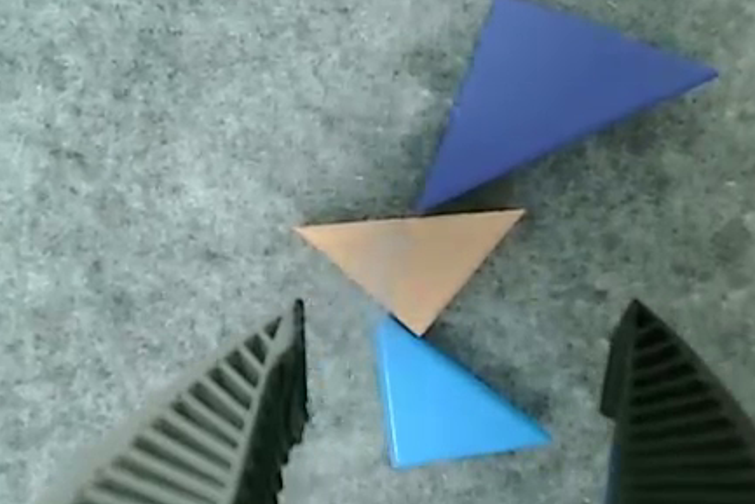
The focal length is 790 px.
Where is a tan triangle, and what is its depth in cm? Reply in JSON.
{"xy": [414, 260], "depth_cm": 16.2}
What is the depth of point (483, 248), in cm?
16.2
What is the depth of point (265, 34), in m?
0.166
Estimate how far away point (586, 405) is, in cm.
16.8
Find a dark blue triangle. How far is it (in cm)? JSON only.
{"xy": [546, 91], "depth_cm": 15.8}
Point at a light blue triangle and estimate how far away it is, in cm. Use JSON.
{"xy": [442, 405], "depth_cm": 15.9}
